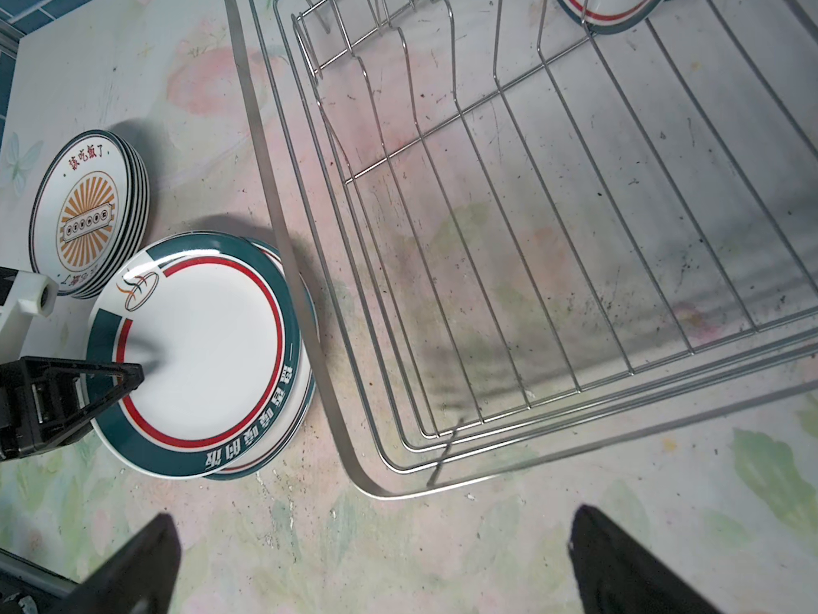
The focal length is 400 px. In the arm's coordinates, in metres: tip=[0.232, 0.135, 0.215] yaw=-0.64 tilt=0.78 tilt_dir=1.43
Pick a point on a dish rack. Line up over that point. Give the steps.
Dish rack: at (606, 234)
Where the gripper would land: (493, 438)
Offset right in the picture ≈ 0.081 m
Offset up in the picture ≈ 0.125 m
Picture right, in the arm's axes = (cos(yaw), sin(yaw)) = (cos(-0.64), sin(-0.64)) = (0.802, -0.597)
Picture up, in the arm's axes = (-sin(yaw), cos(yaw)) = (0.597, 0.802)
Move = offset right × picture right + offset up × picture up = 0.081 × (0.802, -0.597) + 0.125 × (0.597, 0.802) = (0.140, 0.052) m
Goal = tip + move = (0.232, 0.135) + (0.140, 0.052) = (0.372, 0.187) m
Distance to move = √(0.140² + 0.052²) = 0.149 m
Already lined up (within 0.02 m)? 0.149 ≥ 0.02, so no
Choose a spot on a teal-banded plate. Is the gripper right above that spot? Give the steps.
Teal-banded plate: at (193, 312)
Where the gripper would land: (493, 438)
Offset right in the picture ≈ -0.270 m
Offset up in the picture ≈ 0.100 m
Picture right, in the arm's axes = (cos(yaw), sin(yaw)) = (cos(-0.64), sin(-0.64)) = (0.802, -0.597)
Picture up, in the arm's axes = (-sin(yaw), cos(yaw)) = (0.597, 0.802)
Move = offset right × picture right + offset up × picture up = -0.270 × (0.802, -0.597) + 0.100 × (0.597, 0.802) = (-0.157, 0.241) m
Goal = tip + move = (0.232, 0.135) + (-0.157, 0.241) = (0.075, 0.376) m
Distance to move = √((-0.157)² + 0.241²) = 0.288 m
Lined up (within 0.02 m)? 0.288 ≥ 0.02, so no
